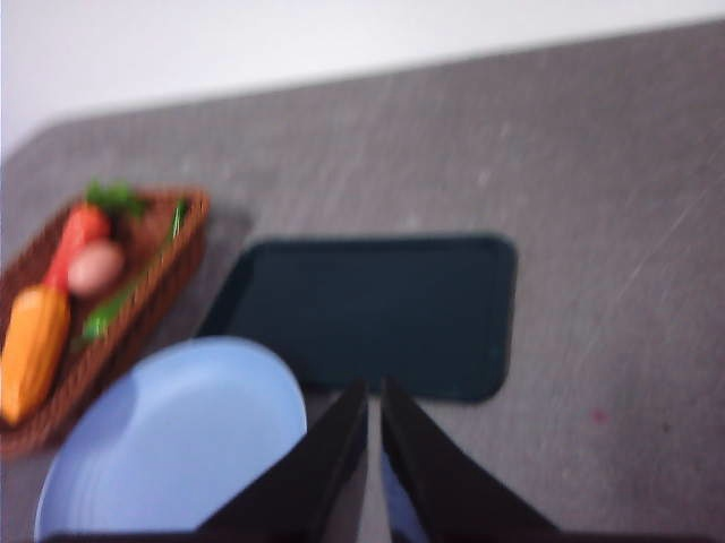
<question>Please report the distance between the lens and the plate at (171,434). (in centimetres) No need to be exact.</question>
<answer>about 40 centimetres</answer>
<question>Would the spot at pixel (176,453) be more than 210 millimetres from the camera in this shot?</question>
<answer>yes</answer>
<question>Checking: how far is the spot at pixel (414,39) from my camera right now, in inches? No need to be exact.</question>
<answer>about 28 inches</answer>
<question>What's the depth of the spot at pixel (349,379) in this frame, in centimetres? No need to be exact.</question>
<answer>about 39 centimetres</answer>
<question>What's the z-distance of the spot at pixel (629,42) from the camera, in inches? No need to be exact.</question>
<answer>about 24 inches</answer>
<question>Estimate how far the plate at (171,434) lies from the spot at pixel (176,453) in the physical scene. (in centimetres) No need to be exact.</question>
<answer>about 2 centimetres</answer>
